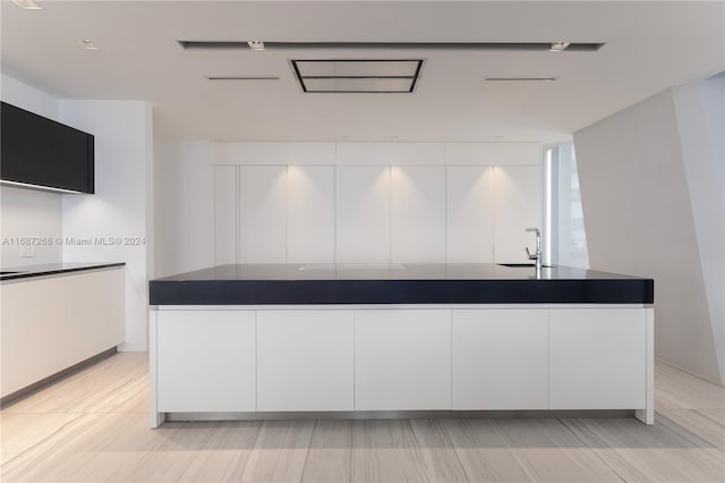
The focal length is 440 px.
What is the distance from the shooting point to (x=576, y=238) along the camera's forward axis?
6.25m

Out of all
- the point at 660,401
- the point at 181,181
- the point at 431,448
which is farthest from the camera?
the point at 181,181

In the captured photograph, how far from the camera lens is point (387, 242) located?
6125 millimetres

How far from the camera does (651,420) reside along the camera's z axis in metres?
2.53

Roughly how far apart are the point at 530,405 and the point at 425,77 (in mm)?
2505

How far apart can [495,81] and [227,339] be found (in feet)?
9.45

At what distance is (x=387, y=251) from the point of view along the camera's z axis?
20.1 ft

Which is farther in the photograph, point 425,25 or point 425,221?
point 425,221

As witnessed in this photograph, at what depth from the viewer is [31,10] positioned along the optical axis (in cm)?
248

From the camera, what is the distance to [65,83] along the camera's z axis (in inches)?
146

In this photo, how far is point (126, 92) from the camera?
155 inches

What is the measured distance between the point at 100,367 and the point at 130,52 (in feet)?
8.46

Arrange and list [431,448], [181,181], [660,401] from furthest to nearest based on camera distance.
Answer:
[181,181]
[660,401]
[431,448]

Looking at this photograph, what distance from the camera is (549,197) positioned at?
21.7ft

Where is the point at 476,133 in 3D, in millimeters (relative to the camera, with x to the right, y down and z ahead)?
(1437, -1366, 5551)

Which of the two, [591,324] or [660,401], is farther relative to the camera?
[660,401]

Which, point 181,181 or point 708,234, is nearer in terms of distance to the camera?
point 708,234

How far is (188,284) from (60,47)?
1.95 meters

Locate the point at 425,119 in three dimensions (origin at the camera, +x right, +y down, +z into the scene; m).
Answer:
(0.69, -1.34, 4.85)

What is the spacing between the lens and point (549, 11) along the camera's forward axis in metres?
2.48

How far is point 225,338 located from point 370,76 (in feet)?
7.39

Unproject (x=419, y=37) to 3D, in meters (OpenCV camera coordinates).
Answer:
(0.36, -1.30, 2.80)

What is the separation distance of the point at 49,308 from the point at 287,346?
204 cm
